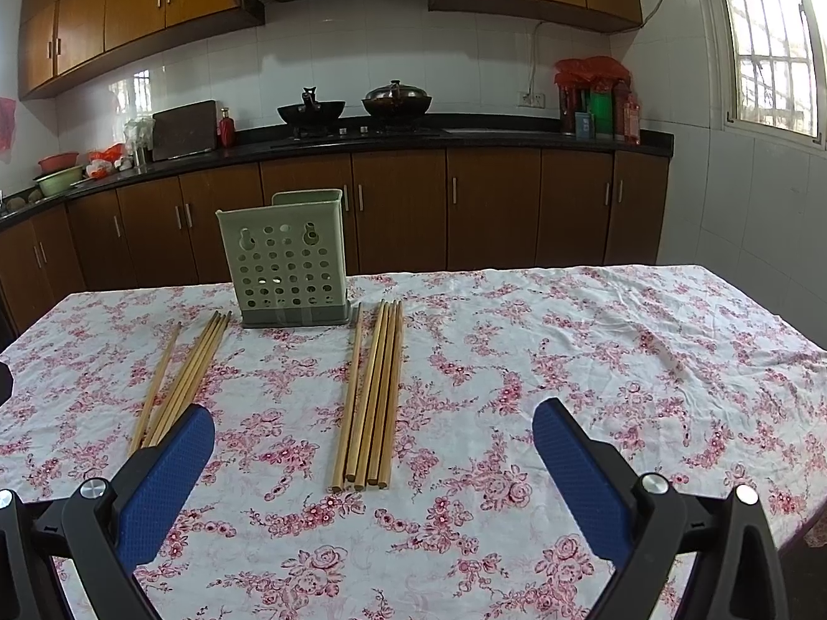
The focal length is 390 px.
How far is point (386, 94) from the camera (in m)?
1.510
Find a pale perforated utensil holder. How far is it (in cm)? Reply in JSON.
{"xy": [287, 246], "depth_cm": 39.1}
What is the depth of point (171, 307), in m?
0.494
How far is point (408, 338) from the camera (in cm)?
40.1
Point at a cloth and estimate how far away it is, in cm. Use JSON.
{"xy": [453, 580], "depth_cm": 16.8}
